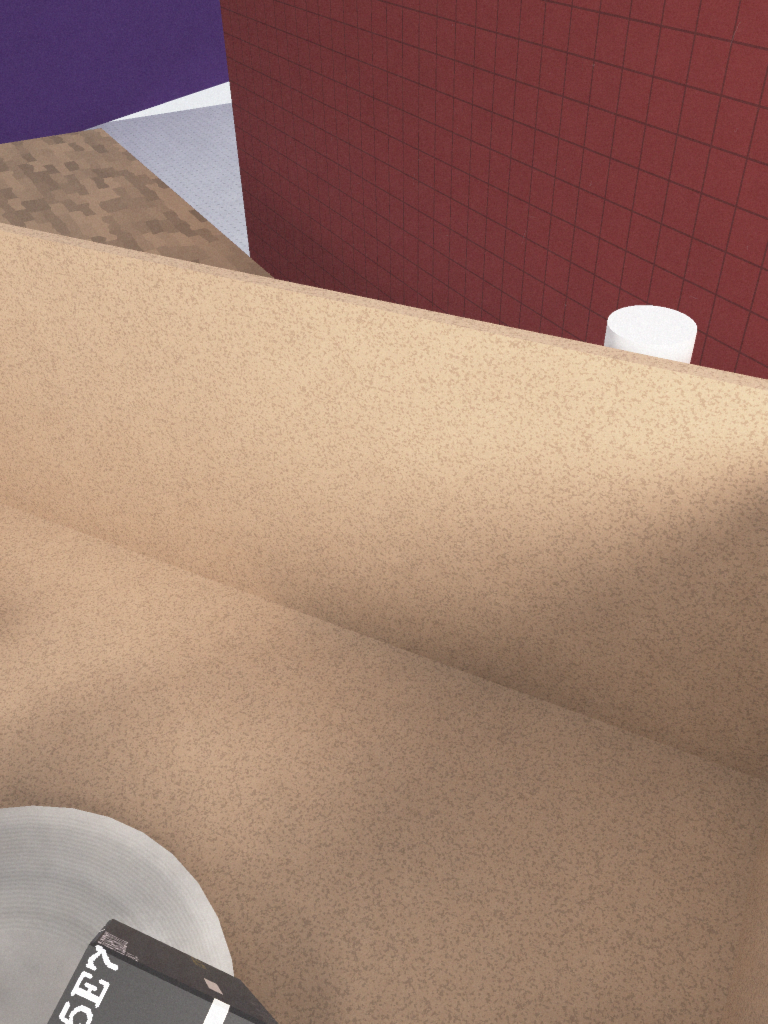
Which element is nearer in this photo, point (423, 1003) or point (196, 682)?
point (423, 1003)

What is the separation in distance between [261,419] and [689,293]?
350 millimetres

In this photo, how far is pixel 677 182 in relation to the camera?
0.561 metres

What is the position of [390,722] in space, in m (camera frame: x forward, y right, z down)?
(0.373, 0.003, 0.089)

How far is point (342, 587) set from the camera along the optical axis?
40.1 centimetres

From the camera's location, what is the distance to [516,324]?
76.7 centimetres

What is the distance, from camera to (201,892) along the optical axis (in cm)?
29.3

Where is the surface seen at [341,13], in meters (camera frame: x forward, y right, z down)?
(0.857, -0.041, -0.483)

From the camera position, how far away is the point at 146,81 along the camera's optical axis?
4.477 m

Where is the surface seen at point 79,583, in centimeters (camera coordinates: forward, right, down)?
(44.5, -15.3, 3.6)

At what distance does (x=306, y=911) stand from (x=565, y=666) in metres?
0.138

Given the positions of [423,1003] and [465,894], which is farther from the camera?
[465,894]

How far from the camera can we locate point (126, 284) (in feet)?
1.163

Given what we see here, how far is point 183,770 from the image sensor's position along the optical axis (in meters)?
0.357

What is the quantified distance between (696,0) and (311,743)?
464mm

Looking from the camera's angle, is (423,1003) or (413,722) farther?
(413,722)

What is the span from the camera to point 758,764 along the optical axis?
34.4 cm

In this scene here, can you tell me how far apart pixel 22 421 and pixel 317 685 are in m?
0.202

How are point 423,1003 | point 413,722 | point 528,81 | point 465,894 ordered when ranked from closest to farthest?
point 423,1003, point 465,894, point 413,722, point 528,81

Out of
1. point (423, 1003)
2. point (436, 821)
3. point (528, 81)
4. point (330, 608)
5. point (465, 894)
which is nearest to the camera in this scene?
point (423, 1003)

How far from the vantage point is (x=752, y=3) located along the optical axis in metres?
0.477

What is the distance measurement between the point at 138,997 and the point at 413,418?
0.712 ft

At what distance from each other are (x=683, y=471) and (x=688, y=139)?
0.347 metres
